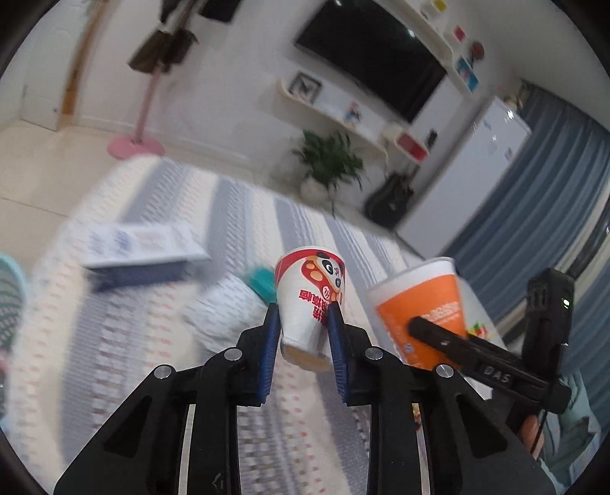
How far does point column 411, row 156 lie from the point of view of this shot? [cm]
Somewhere near 163.0 centimetres.
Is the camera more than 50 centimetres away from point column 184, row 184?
no
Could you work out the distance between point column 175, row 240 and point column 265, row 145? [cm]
Around 145.1 centimetres, point to point.
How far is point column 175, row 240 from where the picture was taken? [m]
Point column 175, row 240 sits about 0.213 metres away.
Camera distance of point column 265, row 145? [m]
Maybe 1.472 metres.
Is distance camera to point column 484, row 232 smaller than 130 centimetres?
no
